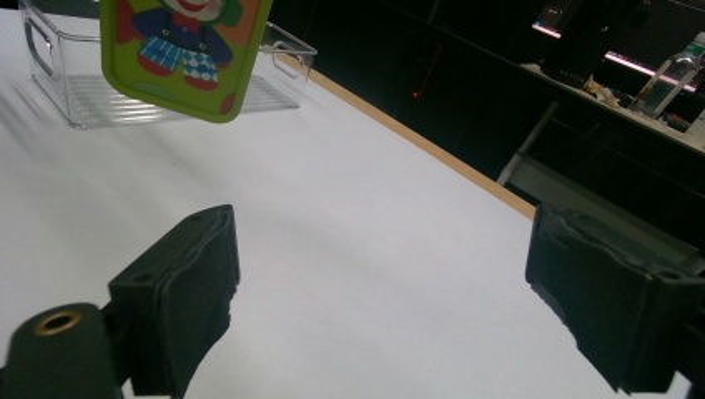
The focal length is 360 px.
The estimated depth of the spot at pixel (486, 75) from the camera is 170.5 centimetres.
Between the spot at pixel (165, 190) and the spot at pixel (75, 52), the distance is 13.0 centimetres.
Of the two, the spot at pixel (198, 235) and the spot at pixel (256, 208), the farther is the spot at pixel (256, 208).
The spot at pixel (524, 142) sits 158.5 centimetres from the camera.
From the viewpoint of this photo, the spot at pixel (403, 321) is 24.2 centimetres away.
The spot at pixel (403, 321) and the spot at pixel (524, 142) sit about 156.2 centimetres from each other.
